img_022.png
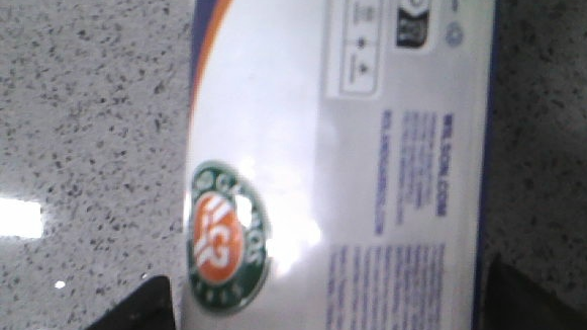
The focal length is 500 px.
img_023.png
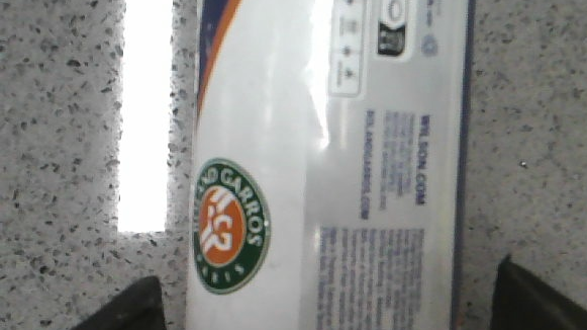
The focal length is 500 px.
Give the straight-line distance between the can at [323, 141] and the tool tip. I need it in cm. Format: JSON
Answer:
{"value_cm": 4.1}
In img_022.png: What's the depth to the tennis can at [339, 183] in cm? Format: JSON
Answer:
{"value_cm": 9.0}
